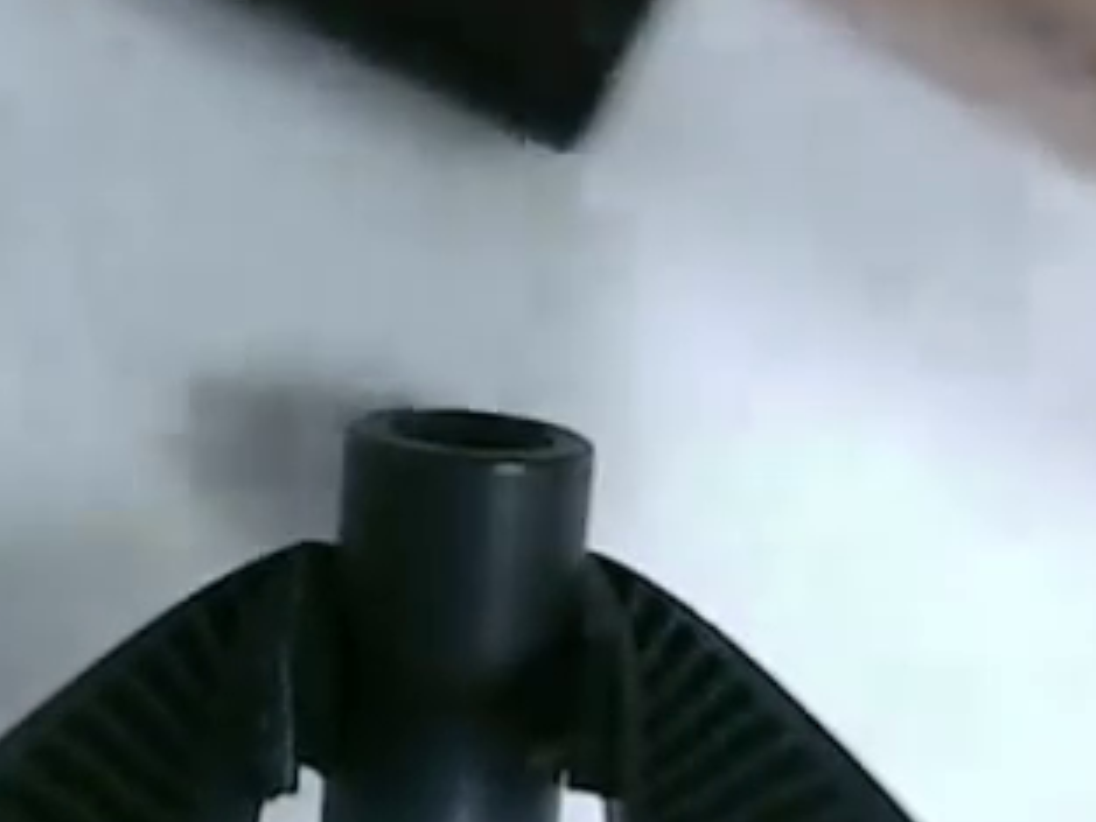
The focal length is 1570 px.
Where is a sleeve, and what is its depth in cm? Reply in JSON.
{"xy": [460, 659], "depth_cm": 11.6}
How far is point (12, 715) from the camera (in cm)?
14.0
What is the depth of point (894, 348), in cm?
12.9
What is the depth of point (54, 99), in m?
0.124
